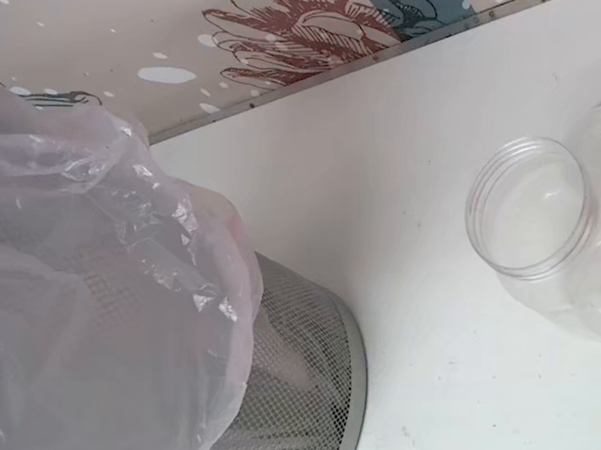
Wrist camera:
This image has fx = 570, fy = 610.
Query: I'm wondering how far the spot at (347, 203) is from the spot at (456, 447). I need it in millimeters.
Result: 220 millimeters
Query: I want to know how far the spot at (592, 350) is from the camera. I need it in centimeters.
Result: 31.4 centimeters
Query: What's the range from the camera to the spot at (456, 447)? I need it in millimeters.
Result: 362 millimeters
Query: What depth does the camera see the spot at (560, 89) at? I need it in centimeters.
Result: 39.0 centimeters
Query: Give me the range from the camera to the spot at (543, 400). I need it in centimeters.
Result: 32.9 centimeters
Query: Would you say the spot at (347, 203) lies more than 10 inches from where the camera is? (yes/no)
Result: yes
